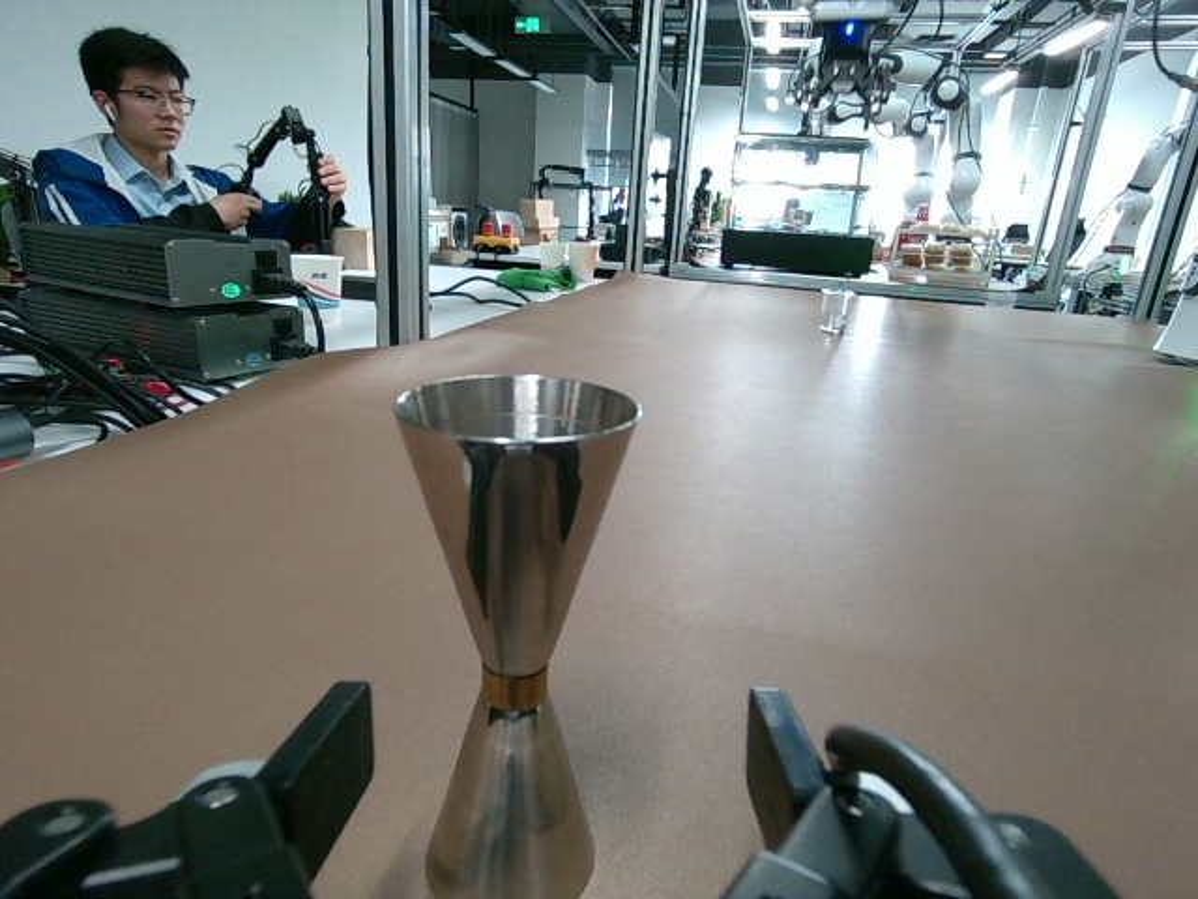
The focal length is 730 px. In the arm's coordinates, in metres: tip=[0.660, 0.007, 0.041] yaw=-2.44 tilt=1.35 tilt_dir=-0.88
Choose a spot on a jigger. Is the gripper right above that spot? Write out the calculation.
Jigger: at (513, 618)
Spot straight below the gripper: (559, 732)
Offset right in the image ≈ -0.009 m
Offset up in the image ≈ -0.008 m (as if seen from straight overhead; perspective puts the point's pixel above the landing spot)
Image right, in the arm's axes = (cos(yaw), sin(yaw)) = (cos(-2.44), sin(-2.44)) = (-0.764, -0.645)
Image up, in the arm's axes = (-sin(yaw), cos(yaw)) = (0.645, -0.764)
Move = offset right * image right + offset up * image up = -0.009 * (-0.764, -0.645) + (-0.008) * (0.645, -0.764) = (0.002, 0.012) m
New position = tip + move = (0.660, 0.007) + (0.002, 0.012) = (0.662, 0.019) m
Length of the move = sqrt(0.002^2 + 0.012^2) = 0.012 m
Lined up (within 0.02 m)? 0.012 < 0.02, so yes
